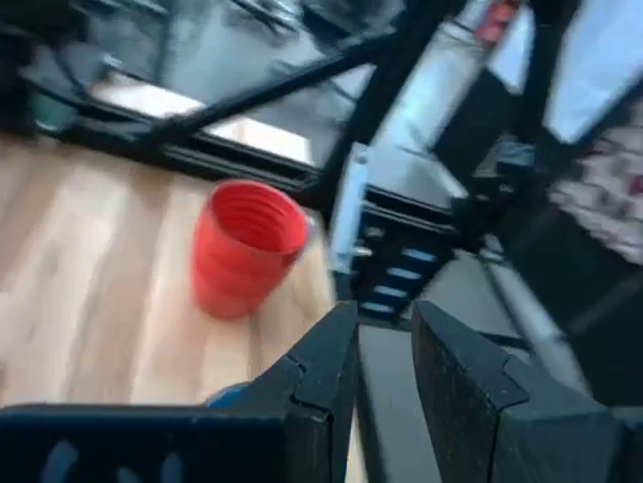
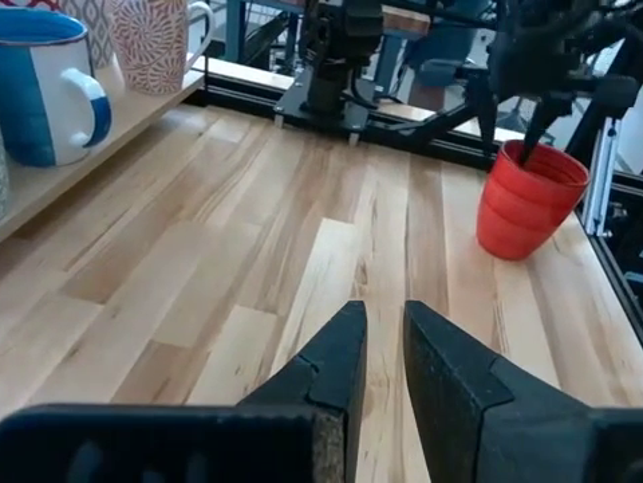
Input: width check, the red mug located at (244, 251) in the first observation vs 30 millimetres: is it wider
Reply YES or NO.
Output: YES
